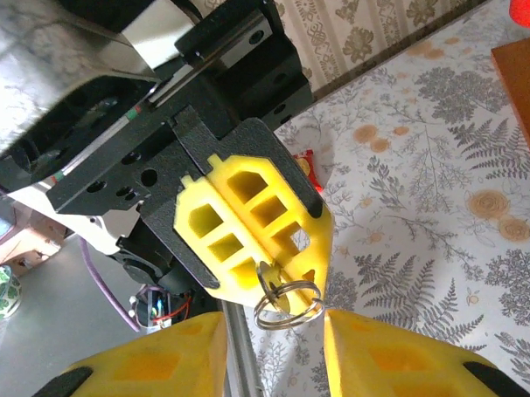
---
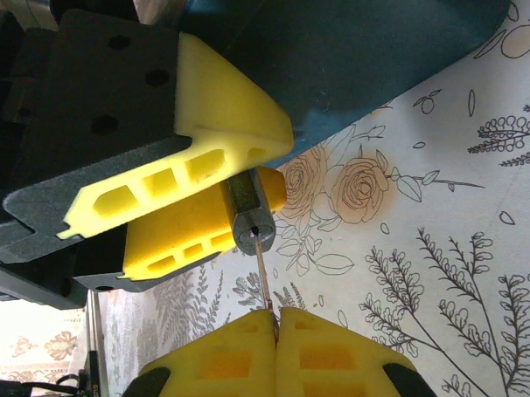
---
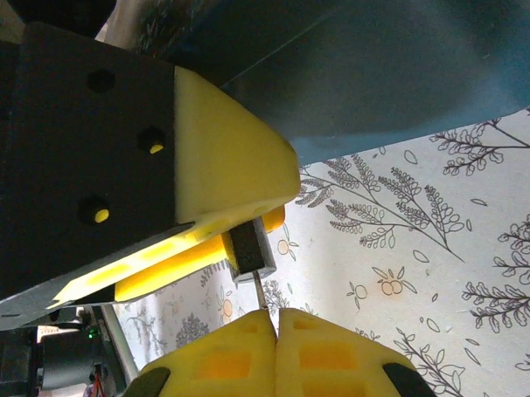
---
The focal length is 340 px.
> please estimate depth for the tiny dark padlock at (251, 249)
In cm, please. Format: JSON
{"result_cm": 8.7}
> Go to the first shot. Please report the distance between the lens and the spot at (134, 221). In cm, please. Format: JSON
{"result_cm": 40.5}
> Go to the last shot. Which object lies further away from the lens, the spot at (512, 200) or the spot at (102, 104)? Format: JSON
{"result": "spot at (512, 200)"}
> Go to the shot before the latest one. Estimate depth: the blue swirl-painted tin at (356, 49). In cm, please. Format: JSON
{"result_cm": 9.8}
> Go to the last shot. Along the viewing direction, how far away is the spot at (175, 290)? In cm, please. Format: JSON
{"result_cm": 28.3}
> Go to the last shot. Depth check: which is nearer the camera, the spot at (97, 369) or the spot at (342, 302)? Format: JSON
{"result": "spot at (342, 302)"}
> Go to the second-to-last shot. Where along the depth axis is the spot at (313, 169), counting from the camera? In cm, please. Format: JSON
{"result_cm": 15.6}
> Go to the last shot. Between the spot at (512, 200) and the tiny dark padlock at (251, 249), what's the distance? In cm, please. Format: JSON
{"result_cm": 8.0}
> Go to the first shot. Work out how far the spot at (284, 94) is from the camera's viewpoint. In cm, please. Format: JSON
{"result_cm": 14.6}
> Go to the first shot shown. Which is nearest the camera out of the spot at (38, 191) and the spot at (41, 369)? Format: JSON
{"result": "spot at (38, 191)"}
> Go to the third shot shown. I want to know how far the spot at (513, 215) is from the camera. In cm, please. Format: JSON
{"result_cm": 10.0}
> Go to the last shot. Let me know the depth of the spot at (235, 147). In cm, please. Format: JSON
{"result_cm": 7.8}
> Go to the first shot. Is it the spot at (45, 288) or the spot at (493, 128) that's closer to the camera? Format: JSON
{"result": "spot at (493, 128)"}
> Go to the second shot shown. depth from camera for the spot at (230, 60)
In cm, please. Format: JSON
{"result_cm": 10.2}
